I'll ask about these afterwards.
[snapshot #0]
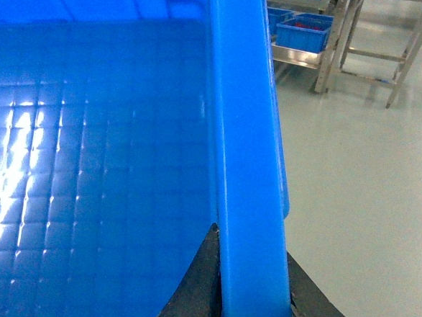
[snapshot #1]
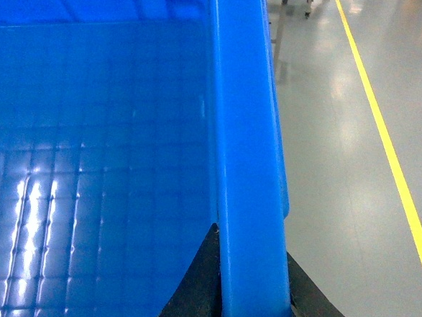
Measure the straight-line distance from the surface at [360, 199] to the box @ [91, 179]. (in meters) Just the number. 1.529
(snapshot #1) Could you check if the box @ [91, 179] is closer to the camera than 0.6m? yes
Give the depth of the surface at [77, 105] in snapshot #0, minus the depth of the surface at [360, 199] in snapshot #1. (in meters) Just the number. -1.226
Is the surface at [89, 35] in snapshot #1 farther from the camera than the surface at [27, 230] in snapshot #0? yes
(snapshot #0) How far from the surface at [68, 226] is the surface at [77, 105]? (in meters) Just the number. 0.105
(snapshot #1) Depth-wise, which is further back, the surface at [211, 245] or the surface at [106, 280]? surface at [106, 280]
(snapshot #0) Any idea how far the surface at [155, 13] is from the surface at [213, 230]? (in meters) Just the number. 0.259
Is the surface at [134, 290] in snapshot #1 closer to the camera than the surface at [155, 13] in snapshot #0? yes
